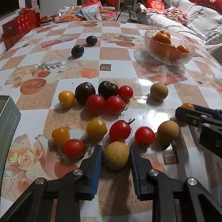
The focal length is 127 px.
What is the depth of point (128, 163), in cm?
12.4
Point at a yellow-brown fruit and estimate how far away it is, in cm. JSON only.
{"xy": [115, 155], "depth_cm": 10.4}
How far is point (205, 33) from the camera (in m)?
1.055
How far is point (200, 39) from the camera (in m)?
0.867
